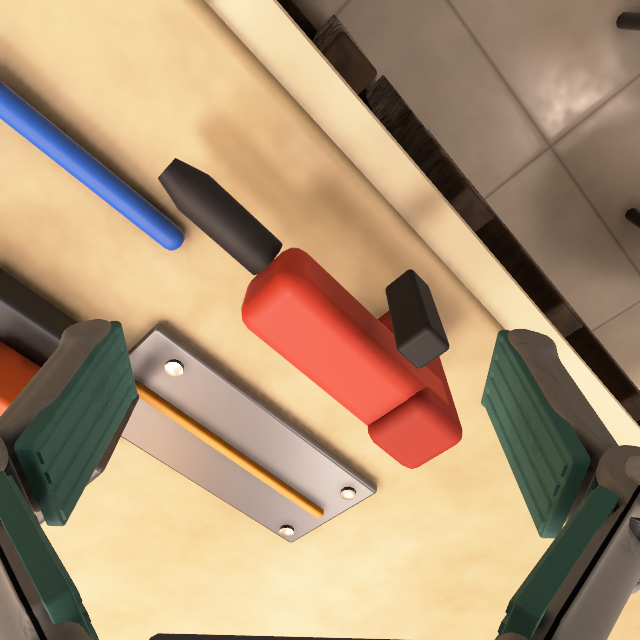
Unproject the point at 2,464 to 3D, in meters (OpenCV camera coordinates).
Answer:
(-0.057, 0.026, 0.090)

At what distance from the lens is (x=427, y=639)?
68.9cm

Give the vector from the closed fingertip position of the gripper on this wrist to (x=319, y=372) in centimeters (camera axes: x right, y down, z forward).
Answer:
(0.3, 2.1, 17.1)

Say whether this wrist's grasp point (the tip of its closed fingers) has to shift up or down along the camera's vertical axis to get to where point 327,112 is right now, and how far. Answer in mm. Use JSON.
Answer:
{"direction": "up", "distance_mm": 152}

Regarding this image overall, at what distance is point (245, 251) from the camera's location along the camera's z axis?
0.997ft

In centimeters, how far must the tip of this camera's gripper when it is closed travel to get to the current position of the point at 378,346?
17.3

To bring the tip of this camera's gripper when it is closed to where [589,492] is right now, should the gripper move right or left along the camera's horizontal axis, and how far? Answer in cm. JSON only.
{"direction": "right", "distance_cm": 5.0}

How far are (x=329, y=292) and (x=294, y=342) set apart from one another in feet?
0.118

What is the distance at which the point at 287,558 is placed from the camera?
595 mm

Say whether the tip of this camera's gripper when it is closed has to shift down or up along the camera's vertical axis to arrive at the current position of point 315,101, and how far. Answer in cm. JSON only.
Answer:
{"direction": "up", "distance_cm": 15.7}

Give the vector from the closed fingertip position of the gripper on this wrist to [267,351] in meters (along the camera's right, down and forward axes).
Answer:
(-0.043, 0.016, 0.298)

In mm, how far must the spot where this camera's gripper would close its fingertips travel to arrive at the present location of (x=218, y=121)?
253

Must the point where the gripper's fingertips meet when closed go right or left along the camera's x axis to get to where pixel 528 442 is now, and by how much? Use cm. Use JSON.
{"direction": "right", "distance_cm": 4.8}

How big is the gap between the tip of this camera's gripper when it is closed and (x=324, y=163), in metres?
0.244

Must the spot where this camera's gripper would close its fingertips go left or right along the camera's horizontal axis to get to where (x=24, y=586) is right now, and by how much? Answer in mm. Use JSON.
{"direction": "left", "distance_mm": 38}

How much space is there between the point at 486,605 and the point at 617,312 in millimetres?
1231

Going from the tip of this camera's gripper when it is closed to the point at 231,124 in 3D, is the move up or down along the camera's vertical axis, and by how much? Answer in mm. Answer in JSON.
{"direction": "up", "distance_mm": 142}

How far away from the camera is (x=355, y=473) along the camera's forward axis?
1.645ft

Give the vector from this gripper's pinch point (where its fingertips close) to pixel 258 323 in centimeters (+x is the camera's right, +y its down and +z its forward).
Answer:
(-3.2, -0.9, 15.3)

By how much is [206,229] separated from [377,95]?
2.897ft
